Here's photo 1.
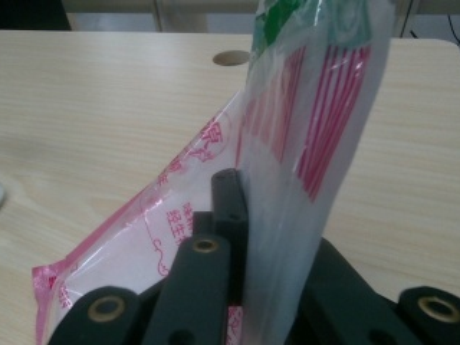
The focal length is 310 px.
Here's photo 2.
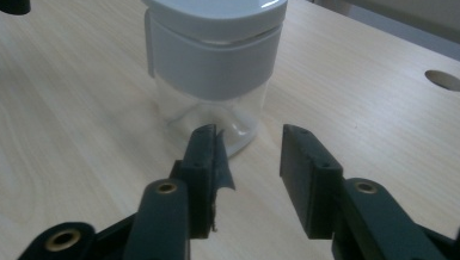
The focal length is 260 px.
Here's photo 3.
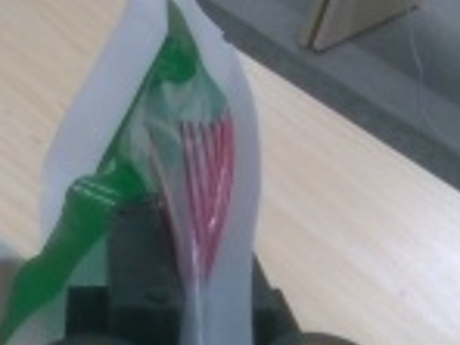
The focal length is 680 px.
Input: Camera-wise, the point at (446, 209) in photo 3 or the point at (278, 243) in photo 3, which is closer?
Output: point at (278, 243) in photo 3
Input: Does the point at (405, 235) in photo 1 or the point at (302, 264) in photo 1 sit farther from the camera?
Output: point at (405, 235) in photo 1
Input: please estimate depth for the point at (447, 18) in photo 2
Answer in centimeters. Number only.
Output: 128.6
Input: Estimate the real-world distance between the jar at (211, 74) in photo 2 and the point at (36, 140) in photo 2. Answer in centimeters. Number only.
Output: 16.4
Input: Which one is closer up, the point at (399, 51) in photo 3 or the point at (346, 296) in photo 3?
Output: point at (346, 296) in photo 3
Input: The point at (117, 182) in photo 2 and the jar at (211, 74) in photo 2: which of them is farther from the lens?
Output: point at (117, 182) in photo 2
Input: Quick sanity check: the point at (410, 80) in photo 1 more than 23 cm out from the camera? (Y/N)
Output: Y
